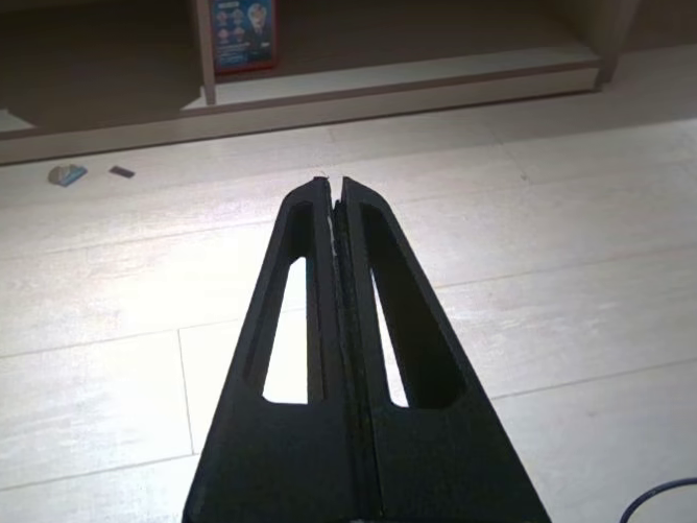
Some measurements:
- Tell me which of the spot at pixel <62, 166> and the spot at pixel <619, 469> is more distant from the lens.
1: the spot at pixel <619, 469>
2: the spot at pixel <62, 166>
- 2
